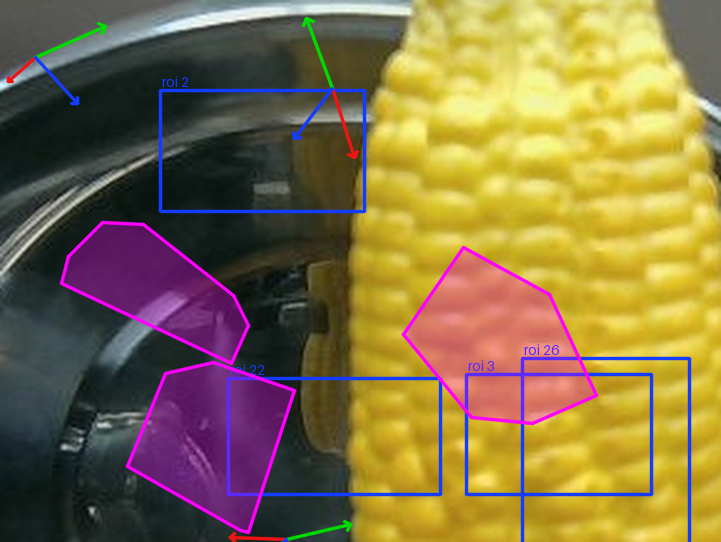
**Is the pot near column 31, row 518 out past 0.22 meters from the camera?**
Yes

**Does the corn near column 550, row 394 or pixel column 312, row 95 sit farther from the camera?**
Pixel column 312, row 95, by depth.

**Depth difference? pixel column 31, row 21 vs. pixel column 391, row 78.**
Estimated 0.179 meters.

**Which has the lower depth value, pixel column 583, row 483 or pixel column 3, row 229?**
I'd say pixel column 583, row 483.

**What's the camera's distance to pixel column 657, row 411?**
I'd say 0.121 meters.

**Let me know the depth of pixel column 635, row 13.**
Somewhere near 0.124 meters.

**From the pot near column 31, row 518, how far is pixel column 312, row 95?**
It's about 0.150 meters.

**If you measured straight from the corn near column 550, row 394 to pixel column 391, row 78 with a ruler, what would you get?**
About 0.039 meters apart.

